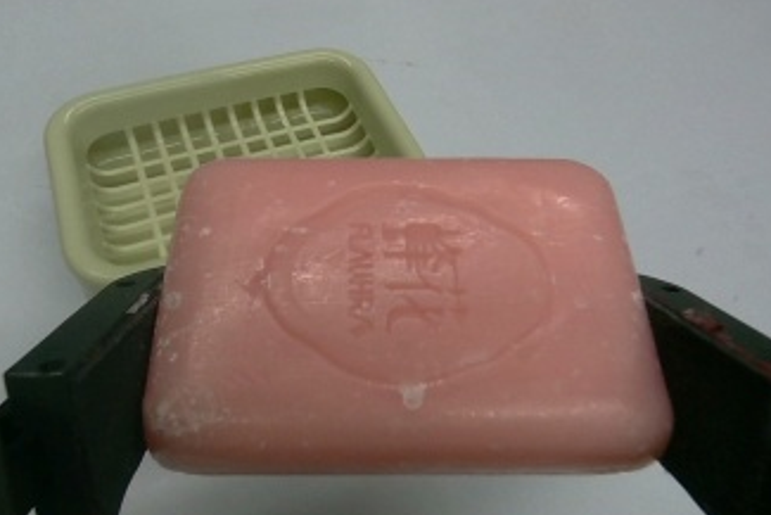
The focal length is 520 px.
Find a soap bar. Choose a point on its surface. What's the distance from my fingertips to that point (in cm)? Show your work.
Where the fingertips would meet: at (383, 295), depth ≈ 11.2 cm
Soap bar: at (404, 333), depth ≈ 7.3 cm
Forward = object depth − fingertip depth = 7.3 − 11.2 = -3.9 cm
Right of the fingertips ≈ -0.1 cm
Down from the fingertips ≈ 0.3 cm
Total distance = √(forward² + right² + down²) = √((-3.9)² + (-0.1)² + 0.3²) = 3.9 cm
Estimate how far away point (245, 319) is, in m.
0.075
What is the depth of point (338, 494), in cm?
15.1
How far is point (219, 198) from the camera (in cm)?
8.5
